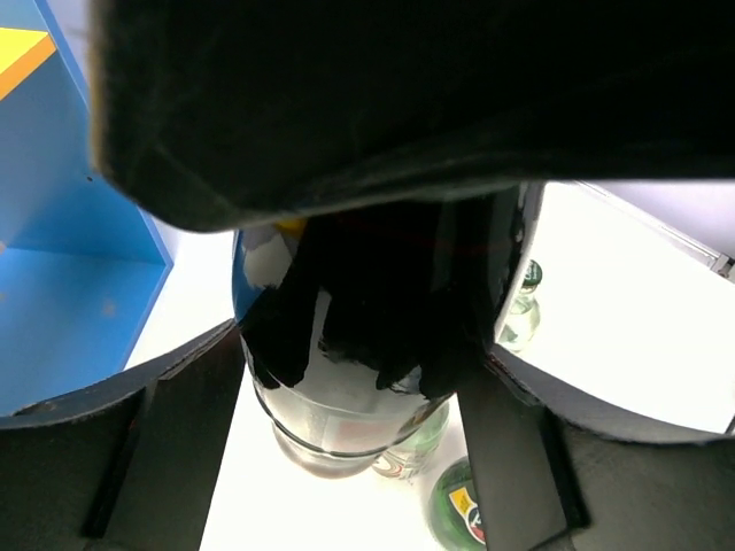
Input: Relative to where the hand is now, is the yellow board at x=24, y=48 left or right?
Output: Left
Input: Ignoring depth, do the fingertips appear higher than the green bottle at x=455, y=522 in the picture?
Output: Yes
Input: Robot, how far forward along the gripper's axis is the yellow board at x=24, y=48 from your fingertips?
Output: 22.9 cm
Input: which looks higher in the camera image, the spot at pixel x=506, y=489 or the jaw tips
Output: The jaw tips
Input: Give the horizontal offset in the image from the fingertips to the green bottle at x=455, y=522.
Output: Right: 6.8 cm
